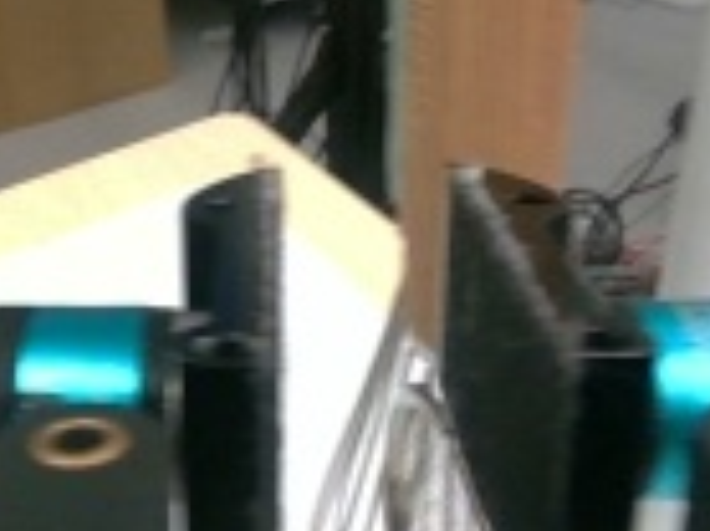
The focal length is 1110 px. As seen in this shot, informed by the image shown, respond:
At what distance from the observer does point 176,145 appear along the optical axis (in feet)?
2.60

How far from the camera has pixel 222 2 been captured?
2.49 metres

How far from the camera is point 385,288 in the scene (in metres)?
0.65

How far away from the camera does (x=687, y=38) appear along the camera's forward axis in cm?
235.3

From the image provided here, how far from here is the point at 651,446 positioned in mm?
81

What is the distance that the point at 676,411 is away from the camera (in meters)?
0.08

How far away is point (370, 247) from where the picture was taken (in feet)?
2.24

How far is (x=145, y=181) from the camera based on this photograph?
75.1 cm

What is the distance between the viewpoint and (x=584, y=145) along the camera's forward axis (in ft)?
6.63
